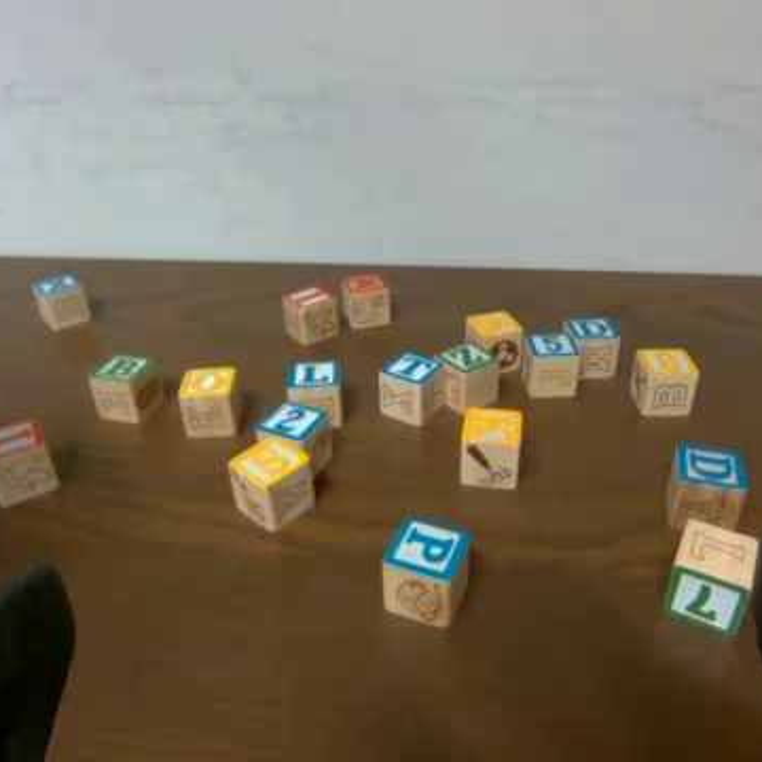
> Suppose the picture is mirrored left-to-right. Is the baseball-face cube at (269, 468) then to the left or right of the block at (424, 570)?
right
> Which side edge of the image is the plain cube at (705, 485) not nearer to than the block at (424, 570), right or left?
left
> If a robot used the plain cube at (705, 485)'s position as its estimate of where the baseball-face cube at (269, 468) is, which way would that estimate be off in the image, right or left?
right
